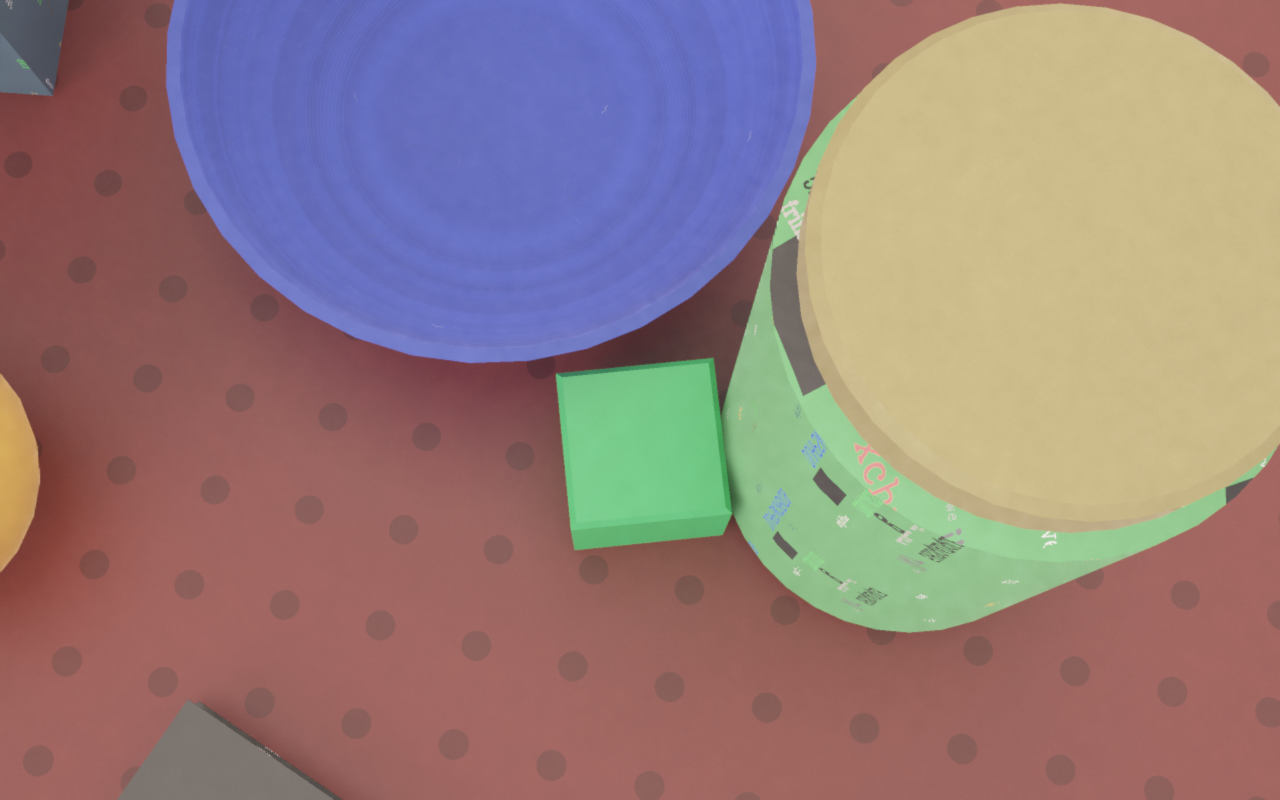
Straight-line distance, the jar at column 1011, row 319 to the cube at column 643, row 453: 0.129 m.
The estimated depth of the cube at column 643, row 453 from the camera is 0.346 m.
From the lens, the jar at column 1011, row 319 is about 0.231 m away.
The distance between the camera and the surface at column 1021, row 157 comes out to 0.236 m.
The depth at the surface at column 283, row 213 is 0.372 m.
